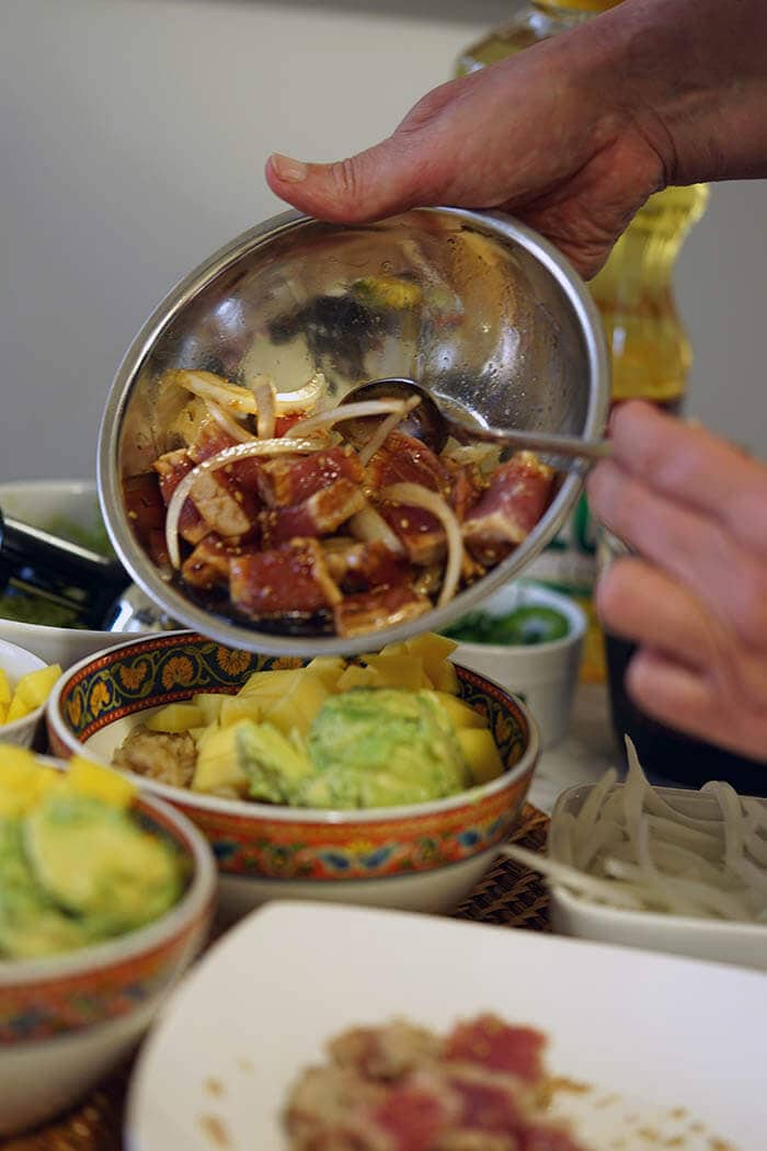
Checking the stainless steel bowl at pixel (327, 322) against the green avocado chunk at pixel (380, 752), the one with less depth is the green avocado chunk.
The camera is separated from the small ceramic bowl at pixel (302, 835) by 573 millimeters.
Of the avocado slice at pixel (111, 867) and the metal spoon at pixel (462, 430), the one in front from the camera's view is the avocado slice.
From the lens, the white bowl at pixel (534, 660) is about 903 millimeters away.
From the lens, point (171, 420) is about 694 millimeters away.
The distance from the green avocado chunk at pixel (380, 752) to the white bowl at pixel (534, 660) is 316 millimeters.
